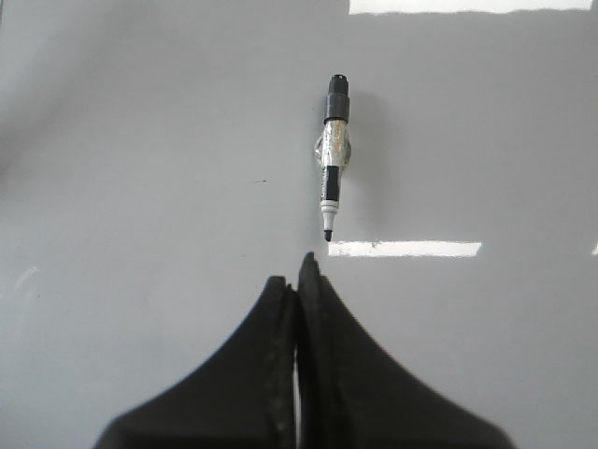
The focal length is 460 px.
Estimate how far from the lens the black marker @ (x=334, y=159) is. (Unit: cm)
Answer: 35.2 cm from the camera.
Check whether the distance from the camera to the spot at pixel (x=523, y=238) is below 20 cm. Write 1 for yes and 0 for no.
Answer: 0
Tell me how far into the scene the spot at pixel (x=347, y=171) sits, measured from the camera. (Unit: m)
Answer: 0.377 m, roughly.
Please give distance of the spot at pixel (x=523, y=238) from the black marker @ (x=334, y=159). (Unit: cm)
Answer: It's about 16.6 cm.
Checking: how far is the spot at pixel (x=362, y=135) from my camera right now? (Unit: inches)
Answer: Roughly 15.1 in from the viewpoint.
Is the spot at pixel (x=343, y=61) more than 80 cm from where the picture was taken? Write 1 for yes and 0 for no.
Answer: 0
